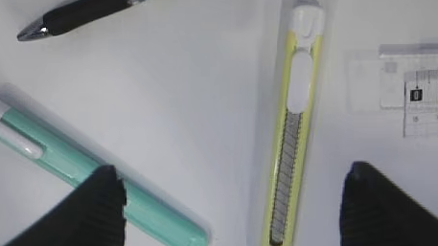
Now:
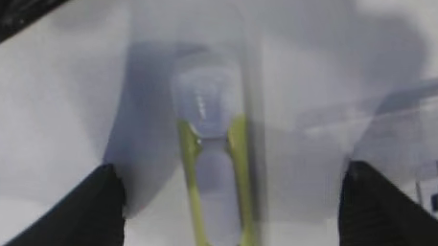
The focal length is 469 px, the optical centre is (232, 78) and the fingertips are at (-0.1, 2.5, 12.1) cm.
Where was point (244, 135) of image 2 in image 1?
[321, 47]
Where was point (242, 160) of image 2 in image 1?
[316, 61]
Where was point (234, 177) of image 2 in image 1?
[311, 72]
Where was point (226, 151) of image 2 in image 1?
[310, 55]
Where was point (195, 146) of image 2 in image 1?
[294, 48]
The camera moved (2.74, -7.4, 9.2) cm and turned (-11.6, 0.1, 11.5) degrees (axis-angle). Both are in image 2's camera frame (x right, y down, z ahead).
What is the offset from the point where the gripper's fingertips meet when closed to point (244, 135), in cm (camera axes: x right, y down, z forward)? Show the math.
Match in image 1: (321, 47)
Lens distortion: small
With the camera's turn undone = (321, 47) rotated by (11.6, -0.1, -11.5) degrees = (306, -68)
Parallax in y = -68 - 135 = -203 px
Pixels from centre = -68 - 78 = -146 px
Depth = (focal length * move down - pixels from centre * move ahead) / parallax = (469 * (-7.4) - (-146) * 9.2) / (-203) = (-3470.6 - (-1343.2)) / (-203) = -2127.4 / (-203) = 10.5 cm
Right of the camera = (x - centre x) * depth / focal length = (244 - 232) * 10.5 / 469 = 0.3 cm
Down from the camera = (y - centre y) * depth / focal length = (135 - 78) * 10.5 / 469 = 1.3 cm
Offset = (right, down, depth) - fingertips = (0.3, 1.3, 10.5) - (-0.1, 2.5, 12.1) = (0.4, -1.2, -1.6) cm
Would closing now pinch that exact spot? no
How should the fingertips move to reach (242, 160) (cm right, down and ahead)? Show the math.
Match in image 1: (316, 61)
Lens distortion: small
With the camera's turn undone = (316, 61) rotated by (11.6, -0.1, -11.5) degrees = (303, -53)
Parallax in y = -53 - 160 = -213 px
Pixels from centre = -53 - 78 = -131 px
Depth = (focal length * move down - pixels from centre * move ahead) / parallax = (469 * (-7.4) - (-131) * 9.2) / (-213) = (-3470.6 - (-1205.2)) / (-213) = -2265.4 / (-213) = 10.6 cm
Right of the camera = (x - centre x) * depth / focal length = (242 - 232) * 10.6 / 469 = 0.2 cm
Down from the camera = (y - centre y) * depth / focal length = (160 - 78) * 10.6 / 469 = 1.9 cm
Offset = (right, down, depth) - fingertips = (0.2, 1.9, 10.6) - (-0.1, 2.5, 12.1) = (0.3, -0.6, -1.5) cm
Would closing now pinch that exact spot? maybe
